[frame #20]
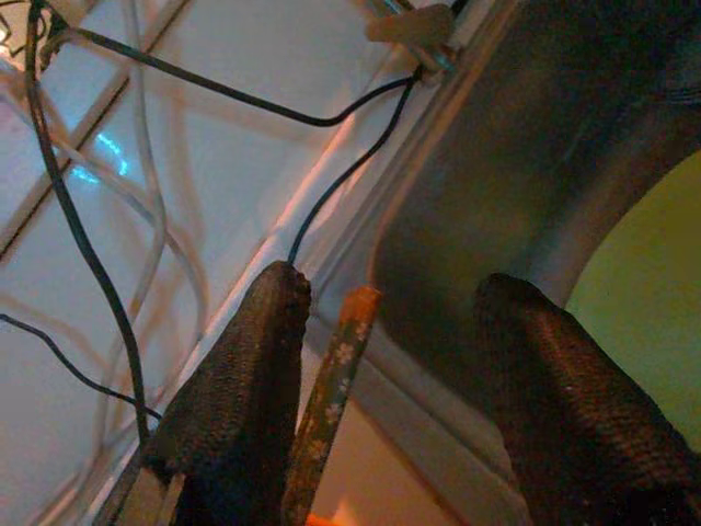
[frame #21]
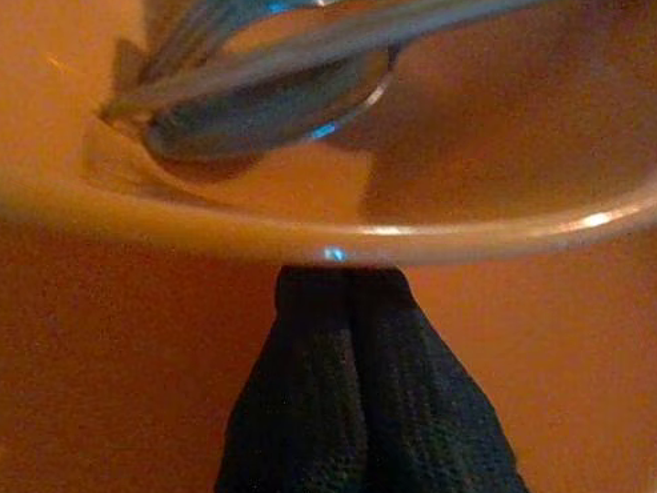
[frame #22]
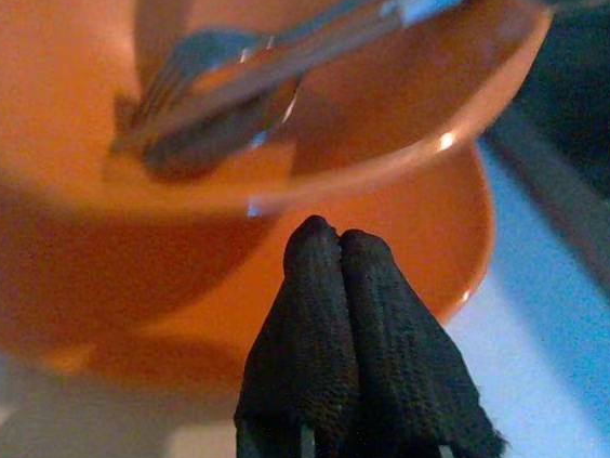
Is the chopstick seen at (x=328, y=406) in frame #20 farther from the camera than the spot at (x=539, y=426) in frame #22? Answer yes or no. no
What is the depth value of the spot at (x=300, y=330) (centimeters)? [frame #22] 6.4
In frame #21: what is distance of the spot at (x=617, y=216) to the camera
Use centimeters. 6.8
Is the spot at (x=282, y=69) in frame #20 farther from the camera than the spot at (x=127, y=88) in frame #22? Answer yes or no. yes
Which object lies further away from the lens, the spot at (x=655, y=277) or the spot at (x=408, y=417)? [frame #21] spot at (x=655, y=277)
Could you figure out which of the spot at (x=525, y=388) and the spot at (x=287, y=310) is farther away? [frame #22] spot at (x=525, y=388)
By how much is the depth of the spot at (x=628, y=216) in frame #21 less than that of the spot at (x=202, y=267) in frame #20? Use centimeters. 31.5
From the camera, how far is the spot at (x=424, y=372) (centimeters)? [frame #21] 6.4
